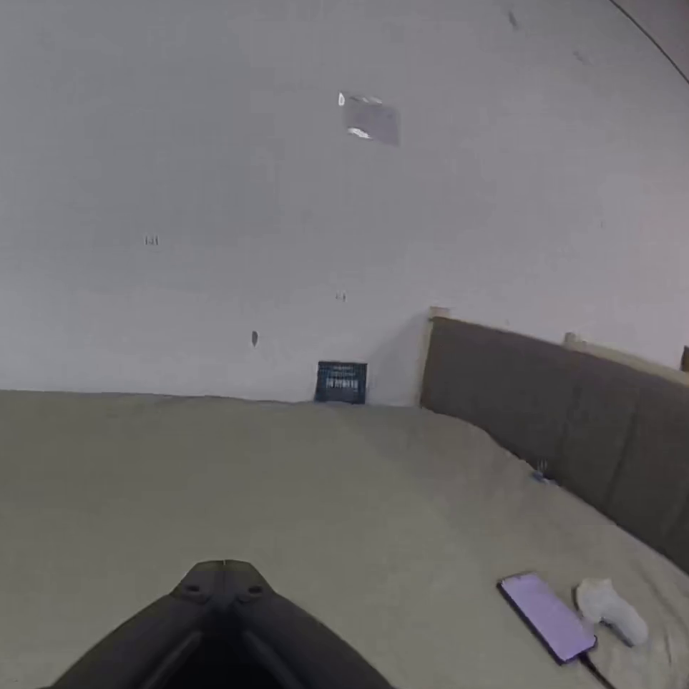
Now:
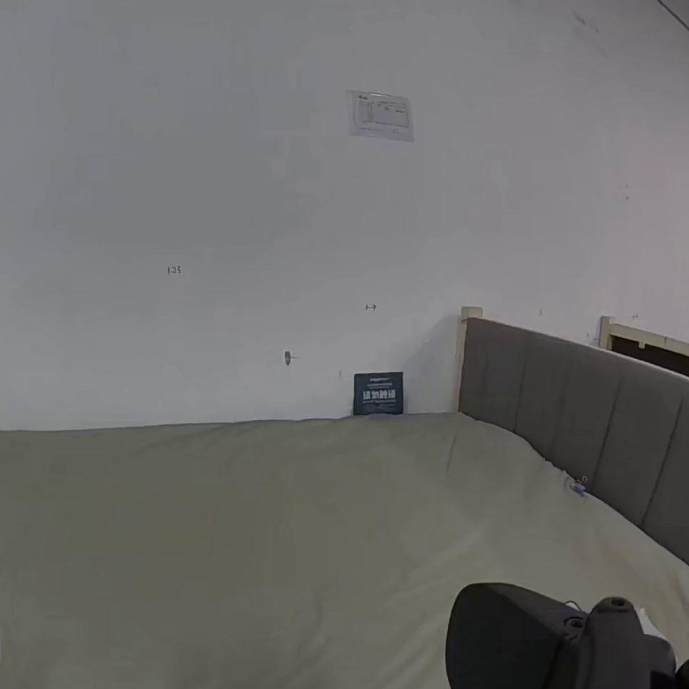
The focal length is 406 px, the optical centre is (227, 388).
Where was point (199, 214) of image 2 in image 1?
[182, 190]
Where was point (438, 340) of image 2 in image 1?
[404, 337]
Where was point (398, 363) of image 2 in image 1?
[362, 354]
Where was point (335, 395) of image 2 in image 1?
[297, 379]
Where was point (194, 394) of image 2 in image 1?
[159, 367]
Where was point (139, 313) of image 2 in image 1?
[112, 281]
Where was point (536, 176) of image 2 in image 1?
[514, 192]
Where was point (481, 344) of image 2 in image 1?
[447, 342]
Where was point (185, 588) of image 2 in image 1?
[135, 535]
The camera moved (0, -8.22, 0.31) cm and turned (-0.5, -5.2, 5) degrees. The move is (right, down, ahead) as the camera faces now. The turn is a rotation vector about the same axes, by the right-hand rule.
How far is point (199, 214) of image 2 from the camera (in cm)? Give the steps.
Match in image 1: (182, 190)
Lens distortion: too large to triangulate
Depth ≈ 113.2 cm
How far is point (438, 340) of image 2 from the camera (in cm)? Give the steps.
Match in image 1: (404, 337)
Lens distortion: too large to triangulate
Depth ≈ 125.3 cm
